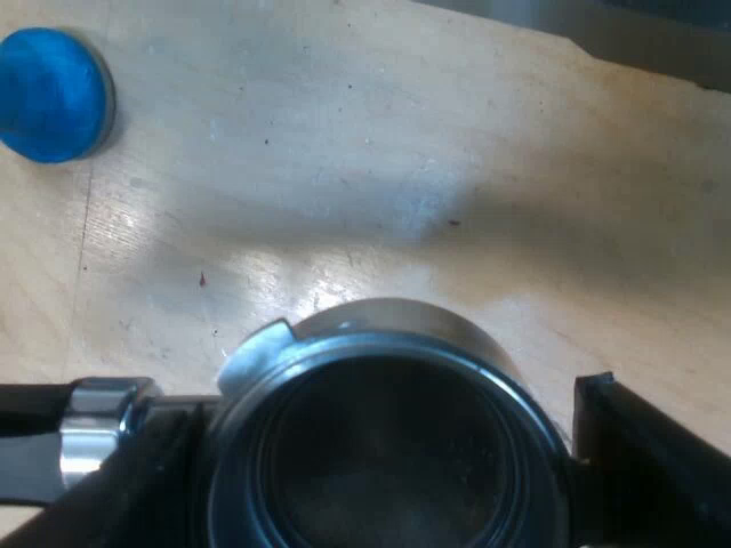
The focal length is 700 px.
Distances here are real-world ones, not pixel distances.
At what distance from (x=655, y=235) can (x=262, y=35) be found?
6.08 inches

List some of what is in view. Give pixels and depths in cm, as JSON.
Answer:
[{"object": "pale wooden worktop", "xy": [343, 148], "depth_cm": 25.5}, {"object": "metal holder", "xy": [388, 457], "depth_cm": 12.9}, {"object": "blue tamper", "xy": [51, 94], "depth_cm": 25.1}]

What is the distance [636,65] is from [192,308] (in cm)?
18.6

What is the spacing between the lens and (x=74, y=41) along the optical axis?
261mm

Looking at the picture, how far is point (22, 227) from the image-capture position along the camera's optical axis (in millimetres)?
292

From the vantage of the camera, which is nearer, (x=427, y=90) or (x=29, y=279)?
(x=427, y=90)

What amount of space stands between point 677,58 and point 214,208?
16.9cm

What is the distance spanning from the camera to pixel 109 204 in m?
0.281

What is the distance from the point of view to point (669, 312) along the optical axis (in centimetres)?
24.1

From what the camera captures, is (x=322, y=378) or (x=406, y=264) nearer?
(x=322, y=378)

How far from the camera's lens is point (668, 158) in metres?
0.231

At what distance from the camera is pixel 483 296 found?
254mm

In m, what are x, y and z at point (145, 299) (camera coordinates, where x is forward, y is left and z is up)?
(0.286, 0.094, -0.005)

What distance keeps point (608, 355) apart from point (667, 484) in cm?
17.1

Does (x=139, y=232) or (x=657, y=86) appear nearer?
(x=657, y=86)

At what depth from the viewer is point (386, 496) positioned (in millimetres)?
129

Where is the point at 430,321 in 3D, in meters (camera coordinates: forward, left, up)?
(0.110, -0.009, -0.005)

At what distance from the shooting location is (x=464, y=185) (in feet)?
0.812
